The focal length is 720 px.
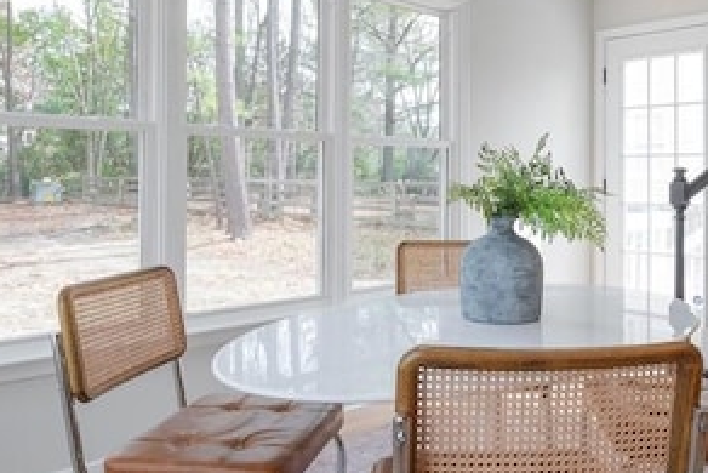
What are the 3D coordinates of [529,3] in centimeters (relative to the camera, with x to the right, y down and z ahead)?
(104, -137, 404)

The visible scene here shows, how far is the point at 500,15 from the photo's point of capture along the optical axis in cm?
389

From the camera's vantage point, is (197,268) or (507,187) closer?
(507,187)

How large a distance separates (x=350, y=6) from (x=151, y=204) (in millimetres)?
1287

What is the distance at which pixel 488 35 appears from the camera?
3.84m

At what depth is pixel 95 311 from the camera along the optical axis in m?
1.76

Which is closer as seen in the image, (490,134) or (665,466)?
(665,466)

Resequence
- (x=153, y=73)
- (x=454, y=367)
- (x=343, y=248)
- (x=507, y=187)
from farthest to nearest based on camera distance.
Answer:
(x=343, y=248) > (x=153, y=73) > (x=507, y=187) > (x=454, y=367)

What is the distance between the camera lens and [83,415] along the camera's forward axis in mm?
2623

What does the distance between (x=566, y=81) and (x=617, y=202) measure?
2.72 ft

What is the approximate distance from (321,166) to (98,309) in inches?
66.1

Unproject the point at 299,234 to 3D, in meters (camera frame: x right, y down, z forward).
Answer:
(-0.23, -0.02, 3.27)

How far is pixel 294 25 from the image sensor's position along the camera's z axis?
3.17 m

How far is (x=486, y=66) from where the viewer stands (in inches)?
151

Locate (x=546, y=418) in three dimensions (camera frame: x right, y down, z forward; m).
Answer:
(0.30, 0.28, 1.12)

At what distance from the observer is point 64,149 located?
2.60 metres

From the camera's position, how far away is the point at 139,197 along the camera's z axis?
2779mm

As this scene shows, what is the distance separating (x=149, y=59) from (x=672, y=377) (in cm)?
223

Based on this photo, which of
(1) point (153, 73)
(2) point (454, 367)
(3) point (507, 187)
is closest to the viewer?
(2) point (454, 367)

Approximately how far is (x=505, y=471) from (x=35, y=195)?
6.56 feet

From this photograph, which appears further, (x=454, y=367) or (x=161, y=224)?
(x=161, y=224)

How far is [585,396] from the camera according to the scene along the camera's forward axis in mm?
1100

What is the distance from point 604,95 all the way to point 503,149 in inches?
37.2
